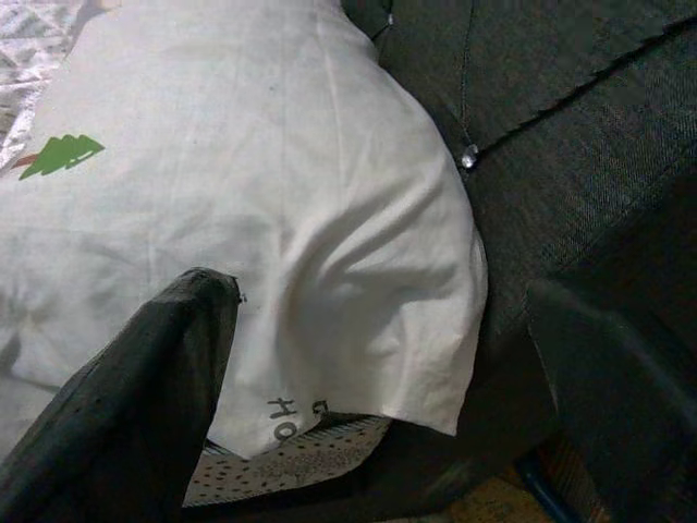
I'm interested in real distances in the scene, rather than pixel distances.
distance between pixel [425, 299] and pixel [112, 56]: 30 cm
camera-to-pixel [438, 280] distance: 28 cm
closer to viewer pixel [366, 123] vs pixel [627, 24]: Pixel [627, 24]
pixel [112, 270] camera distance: 25 cm
